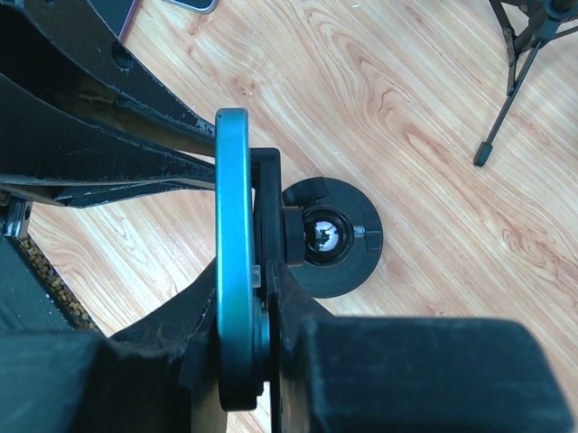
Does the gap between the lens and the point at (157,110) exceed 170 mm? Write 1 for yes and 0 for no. 0
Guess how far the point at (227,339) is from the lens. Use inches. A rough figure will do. Approximately 3 in.
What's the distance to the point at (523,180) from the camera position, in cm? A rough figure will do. The camera is 36 cm from the point at (523,180).
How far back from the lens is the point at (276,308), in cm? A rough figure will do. Roughly 9 cm.
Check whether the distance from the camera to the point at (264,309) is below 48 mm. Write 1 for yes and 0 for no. 0
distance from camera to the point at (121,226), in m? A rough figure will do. It's about 0.39 m away.
